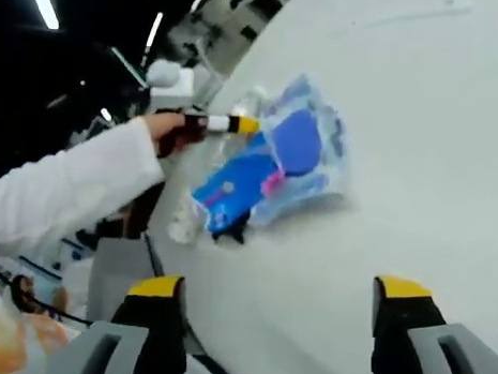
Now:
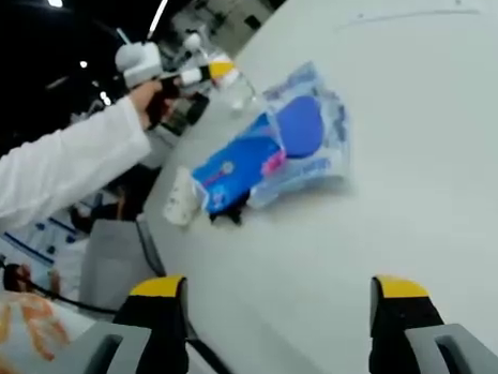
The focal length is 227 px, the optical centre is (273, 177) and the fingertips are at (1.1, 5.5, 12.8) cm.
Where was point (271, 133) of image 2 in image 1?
[269, 151]
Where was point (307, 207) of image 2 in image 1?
[308, 223]
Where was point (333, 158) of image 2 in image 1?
[331, 174]
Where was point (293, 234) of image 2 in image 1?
[295, 251]
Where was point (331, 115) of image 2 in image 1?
[328, 130]
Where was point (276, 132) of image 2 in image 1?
[273, 150]
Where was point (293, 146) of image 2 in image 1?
[291, 164]
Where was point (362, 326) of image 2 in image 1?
[364, 328]
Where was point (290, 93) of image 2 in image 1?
[287, 108]
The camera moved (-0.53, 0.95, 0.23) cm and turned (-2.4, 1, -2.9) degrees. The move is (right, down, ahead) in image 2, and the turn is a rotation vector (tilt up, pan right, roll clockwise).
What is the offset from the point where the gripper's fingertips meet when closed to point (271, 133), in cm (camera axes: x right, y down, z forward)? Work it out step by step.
In image 1: (269, 151)
Lens distortion: small
With the camera's turn undone = (269, 151) rotated by (2.4, -1, 2.9) degrees = (267, 141)
Parallax in y = 141 − 133 = 8 px, too small to triangulate
Depth by eye ≈ 25.5 cm
Right of the camera = (x − centre x) × depth ÷ focal length = (271 − 273) × 25.5 ÷ 227 = -0.2 cm
Down from the camera = (y − centre y) × depth ÷ focal length = (133 − 177) × 25.5 ÷ 227 = -4.9 cm
Offset = (right, down, depth) − fingertips = (-0.2, -4.9, 25.5) − (1.1, 5.5, 12.8) = (-1.3, -10.4, 12.7) cm
Is that point where the fingertips would close? no
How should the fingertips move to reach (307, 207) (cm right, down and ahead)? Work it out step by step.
In image 1: (308, 223)
Lens distortion: small
With the camera's turn undone = (308, 223) rotated by (2.4, -1, 2.9) degrees = (302, 215)
Parallax in y = 215 − 207 = 8 px, too small to triangulate
Depth by eye ≈ 22.6 cm
Right of the camera = (x − centre x) × depth ÷ focal length = (307 − 273) × 22.6 ÷ 227 = 3.4 cm
Down from the camera = (y − centre y) × depth ÷ focal length = (207 − 177) × 22.6 ÷ 227 = 3.0 cm
Offset = (right, down, depth) − fingertips = (3.4, 3.0, 22.6) − (1.1, 5.5, 12.8) = (2.3, -2.5, 9.8) cm
Is that point where the fingertips would close? no
